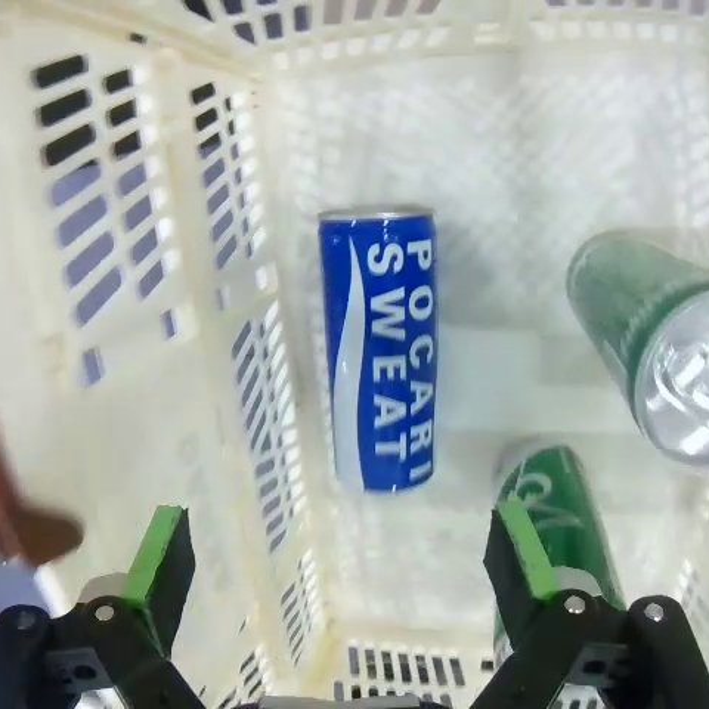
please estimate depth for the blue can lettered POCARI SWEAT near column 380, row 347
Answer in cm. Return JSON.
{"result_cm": 20.6}

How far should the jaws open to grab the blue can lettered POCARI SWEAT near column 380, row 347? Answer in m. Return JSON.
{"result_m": 0.045}

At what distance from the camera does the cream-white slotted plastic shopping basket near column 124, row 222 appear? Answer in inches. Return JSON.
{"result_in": 6.2}

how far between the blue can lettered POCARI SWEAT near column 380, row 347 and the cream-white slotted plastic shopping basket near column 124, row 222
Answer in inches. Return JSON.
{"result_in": 4.2}

